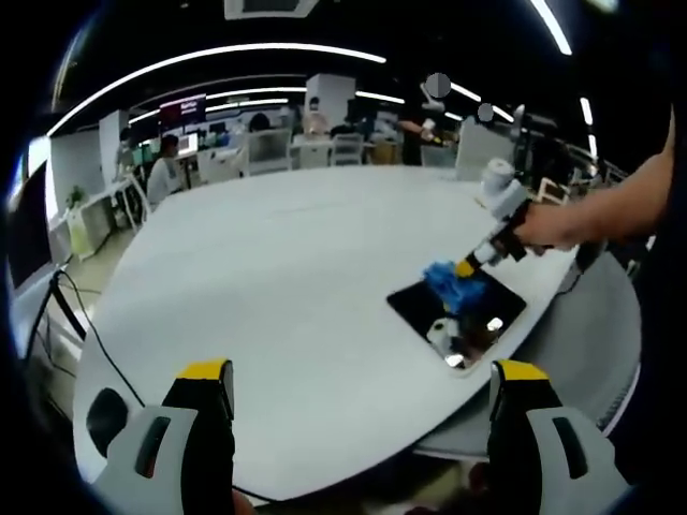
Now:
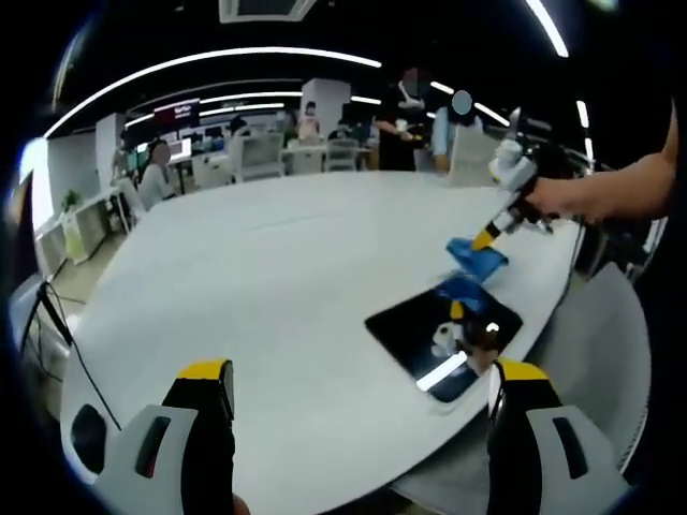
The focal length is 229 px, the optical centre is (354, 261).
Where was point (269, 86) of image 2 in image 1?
[274, 81]
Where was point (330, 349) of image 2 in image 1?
[355, 323]
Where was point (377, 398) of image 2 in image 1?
[400, 365]
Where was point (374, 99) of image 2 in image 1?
[378, 94]
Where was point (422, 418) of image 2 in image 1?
[441, 383]
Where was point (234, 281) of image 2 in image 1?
[258, 266]
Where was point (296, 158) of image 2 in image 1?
[302, 152]
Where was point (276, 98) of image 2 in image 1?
[280, 93]
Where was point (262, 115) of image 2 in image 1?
[266, 110]
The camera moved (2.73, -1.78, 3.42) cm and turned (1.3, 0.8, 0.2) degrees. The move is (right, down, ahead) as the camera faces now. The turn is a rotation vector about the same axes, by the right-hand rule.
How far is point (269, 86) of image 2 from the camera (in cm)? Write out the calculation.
In image 1: (274, 81)
Lens distortion: too large to triangulate
Depth ≈ 350.2 cm
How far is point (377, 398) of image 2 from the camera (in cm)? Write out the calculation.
In image 1: (400, 365)
Lens distortion: too large to triangulate
Depth ≈ 21.1 cm
